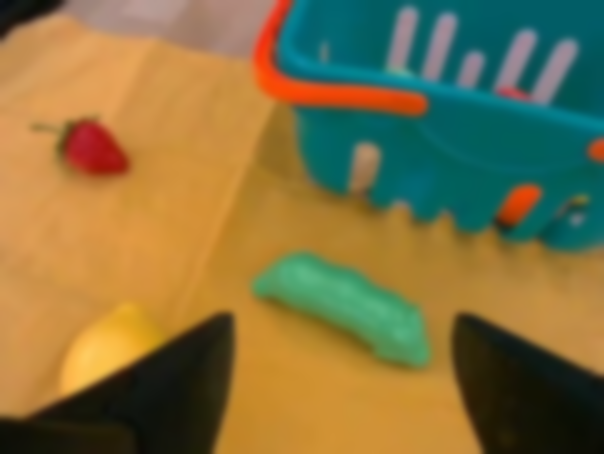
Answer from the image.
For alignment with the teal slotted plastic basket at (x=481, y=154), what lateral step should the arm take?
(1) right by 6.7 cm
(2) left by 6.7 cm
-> 1
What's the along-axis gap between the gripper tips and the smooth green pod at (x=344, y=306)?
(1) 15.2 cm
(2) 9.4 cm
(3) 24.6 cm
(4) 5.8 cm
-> 2
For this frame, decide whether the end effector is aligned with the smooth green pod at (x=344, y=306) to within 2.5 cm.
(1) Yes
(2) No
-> 2
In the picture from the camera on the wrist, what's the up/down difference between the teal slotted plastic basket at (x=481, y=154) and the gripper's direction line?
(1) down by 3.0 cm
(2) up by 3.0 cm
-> 2
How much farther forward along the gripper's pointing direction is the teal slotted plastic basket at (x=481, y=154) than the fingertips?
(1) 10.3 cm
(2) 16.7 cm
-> 1
